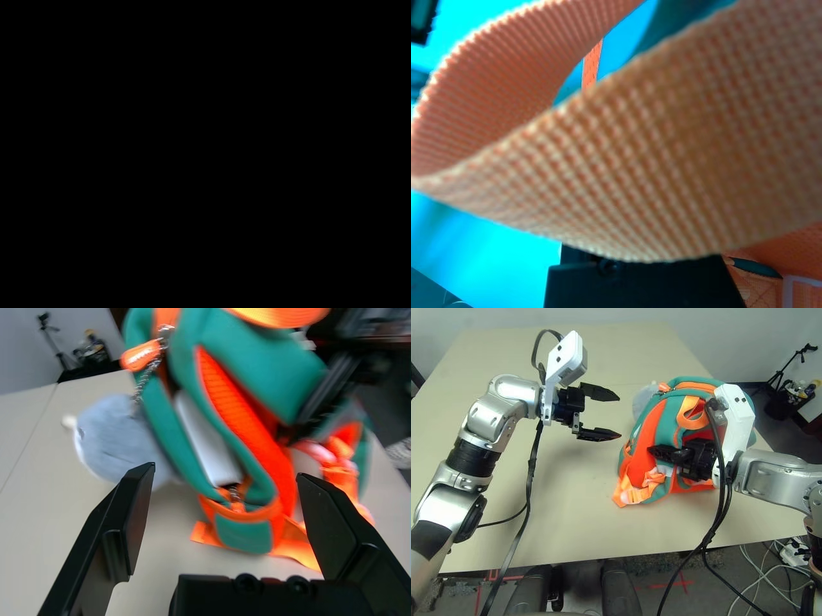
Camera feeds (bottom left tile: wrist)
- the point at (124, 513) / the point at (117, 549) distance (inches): 0.5
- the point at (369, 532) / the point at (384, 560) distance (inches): 0.4
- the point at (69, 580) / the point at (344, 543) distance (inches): 3.2
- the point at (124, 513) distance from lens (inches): 3.3
